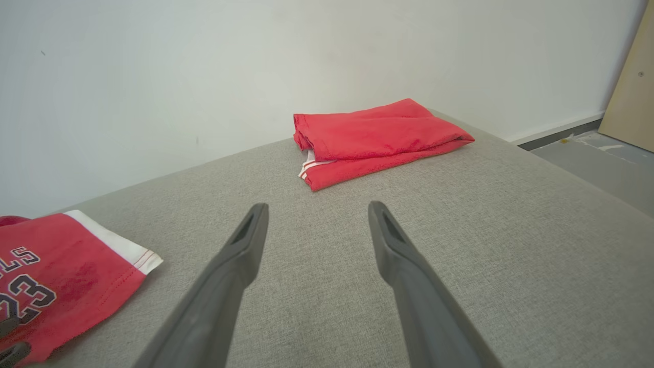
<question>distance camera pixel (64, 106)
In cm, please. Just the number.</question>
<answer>48.4</answer>
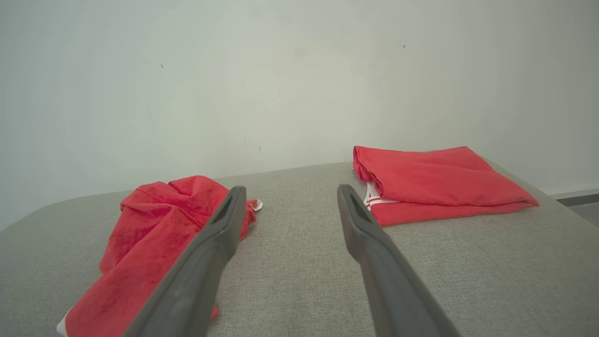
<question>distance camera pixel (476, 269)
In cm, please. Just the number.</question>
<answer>22.7</answer>
